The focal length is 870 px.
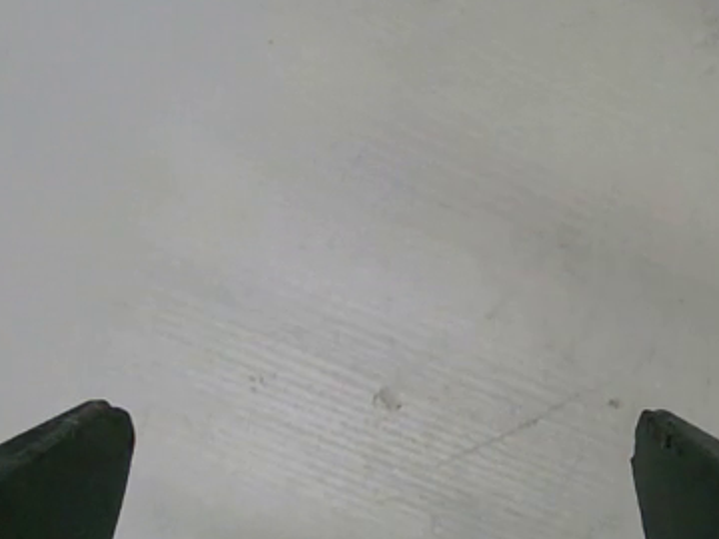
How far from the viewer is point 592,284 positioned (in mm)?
279

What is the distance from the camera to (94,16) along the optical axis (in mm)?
310

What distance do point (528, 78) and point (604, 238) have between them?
62 millimetres

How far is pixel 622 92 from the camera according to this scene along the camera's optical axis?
29.8 centimetres

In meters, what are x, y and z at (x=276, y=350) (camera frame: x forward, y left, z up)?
(0.275, 0.026, -0.026)

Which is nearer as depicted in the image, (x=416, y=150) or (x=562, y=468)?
(x=562, y=468)

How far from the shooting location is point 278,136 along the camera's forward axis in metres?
0.296

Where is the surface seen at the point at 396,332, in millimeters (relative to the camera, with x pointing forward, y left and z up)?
(276, -12, -20)

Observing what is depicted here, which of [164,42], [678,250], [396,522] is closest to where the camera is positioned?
[396,522]

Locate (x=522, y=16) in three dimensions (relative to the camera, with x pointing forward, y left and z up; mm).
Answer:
(307, -58, 88)

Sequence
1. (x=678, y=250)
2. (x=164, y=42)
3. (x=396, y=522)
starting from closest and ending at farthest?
(x=396, y=522) < (x=678, y=250) < (x=164, y=42)

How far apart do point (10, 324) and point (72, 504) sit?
168mm

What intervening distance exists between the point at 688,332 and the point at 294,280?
12.8 centimetres

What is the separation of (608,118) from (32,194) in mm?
194

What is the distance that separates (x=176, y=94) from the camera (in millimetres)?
301

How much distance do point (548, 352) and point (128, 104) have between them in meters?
0.163

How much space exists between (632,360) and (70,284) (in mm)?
182

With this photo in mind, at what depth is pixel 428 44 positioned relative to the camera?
305mm

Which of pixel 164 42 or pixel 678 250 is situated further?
pixel 164 42

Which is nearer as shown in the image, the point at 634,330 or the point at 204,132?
the point at 634,330

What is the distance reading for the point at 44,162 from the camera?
29.5 centimetres

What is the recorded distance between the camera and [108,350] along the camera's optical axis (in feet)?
0.906

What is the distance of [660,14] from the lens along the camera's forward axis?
0.307 meters
